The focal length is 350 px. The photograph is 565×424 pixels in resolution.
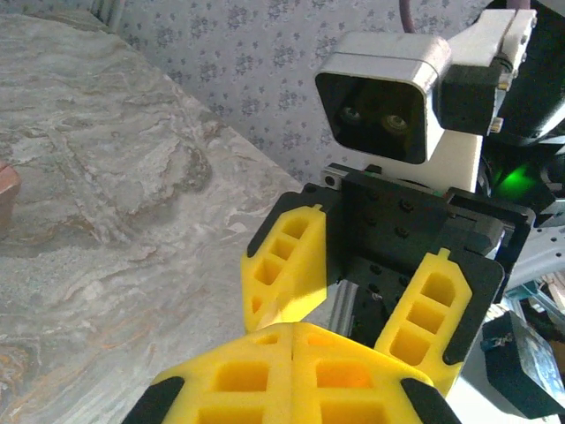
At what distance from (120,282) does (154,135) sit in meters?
0.281

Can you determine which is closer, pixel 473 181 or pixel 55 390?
pixel 473 181

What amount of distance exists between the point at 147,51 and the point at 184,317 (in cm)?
61.4

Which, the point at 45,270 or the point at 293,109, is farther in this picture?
the point at 293,109

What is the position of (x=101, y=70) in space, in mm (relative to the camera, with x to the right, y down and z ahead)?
(-315, -248, 601)

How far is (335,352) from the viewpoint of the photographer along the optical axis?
0.073m

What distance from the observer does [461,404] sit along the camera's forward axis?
1.961ft

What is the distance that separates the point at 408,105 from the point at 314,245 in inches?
2.74

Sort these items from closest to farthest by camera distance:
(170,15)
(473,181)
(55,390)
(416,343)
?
(416,343)
(473,181)
(55,390)
(170,15)

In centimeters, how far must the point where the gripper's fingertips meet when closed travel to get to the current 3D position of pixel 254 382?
2.1

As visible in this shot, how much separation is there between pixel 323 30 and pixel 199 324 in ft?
1.765

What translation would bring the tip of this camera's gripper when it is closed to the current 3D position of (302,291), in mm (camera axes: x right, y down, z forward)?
(8, 0, 58)

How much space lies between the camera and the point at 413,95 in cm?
10.3

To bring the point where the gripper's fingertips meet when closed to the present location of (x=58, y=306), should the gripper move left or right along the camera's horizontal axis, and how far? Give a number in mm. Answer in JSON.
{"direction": "left", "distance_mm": 223}

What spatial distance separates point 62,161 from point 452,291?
0.482m

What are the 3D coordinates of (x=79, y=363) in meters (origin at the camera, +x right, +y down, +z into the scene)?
(-0.189, 0.142, 0.323)

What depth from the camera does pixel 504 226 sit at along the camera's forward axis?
13.5cm

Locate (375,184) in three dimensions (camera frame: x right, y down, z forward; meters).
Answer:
(0.043, -0.013, 0.158)

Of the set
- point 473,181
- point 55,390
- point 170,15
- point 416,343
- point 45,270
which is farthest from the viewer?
point 170,15

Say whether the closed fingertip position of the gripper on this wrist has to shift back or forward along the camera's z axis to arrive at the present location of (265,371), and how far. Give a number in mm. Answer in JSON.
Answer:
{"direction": "back", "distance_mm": 22}

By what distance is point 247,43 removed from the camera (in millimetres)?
678

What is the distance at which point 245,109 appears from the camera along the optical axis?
0.743 meters

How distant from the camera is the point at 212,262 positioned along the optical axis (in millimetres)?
485

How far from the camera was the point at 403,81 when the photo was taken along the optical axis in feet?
0.330

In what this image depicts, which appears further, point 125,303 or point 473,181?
point 125,303

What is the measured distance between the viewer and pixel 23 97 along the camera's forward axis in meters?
0.472

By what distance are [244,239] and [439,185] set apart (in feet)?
1.379
